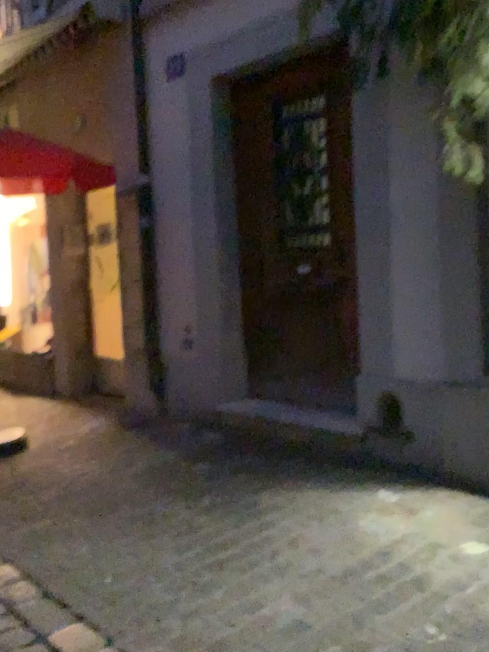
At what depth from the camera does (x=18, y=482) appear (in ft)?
13.3

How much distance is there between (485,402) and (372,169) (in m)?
1.33

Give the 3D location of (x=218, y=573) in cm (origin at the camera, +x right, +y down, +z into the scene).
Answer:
(-10, 95, 282)

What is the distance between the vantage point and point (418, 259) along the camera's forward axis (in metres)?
3.65

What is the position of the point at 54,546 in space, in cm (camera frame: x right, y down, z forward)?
(-83, 96, 319)

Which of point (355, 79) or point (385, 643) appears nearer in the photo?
point (385, 643)

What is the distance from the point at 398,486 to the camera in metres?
3.55

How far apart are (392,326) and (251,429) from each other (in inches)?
50.8

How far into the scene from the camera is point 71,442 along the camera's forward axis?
4.75m

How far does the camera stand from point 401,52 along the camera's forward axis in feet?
11.6

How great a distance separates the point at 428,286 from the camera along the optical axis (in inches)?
143

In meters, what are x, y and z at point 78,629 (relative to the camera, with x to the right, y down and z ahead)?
(-0.57, 1.04, 2.52)

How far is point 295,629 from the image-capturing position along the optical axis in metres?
2.41

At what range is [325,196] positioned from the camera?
4.36 metres

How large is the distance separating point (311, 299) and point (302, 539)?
184cm

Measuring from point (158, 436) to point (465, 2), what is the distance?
3.10 m

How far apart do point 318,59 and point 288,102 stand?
34 cm

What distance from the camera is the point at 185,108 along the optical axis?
4896mm

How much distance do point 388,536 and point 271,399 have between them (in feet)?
6.29
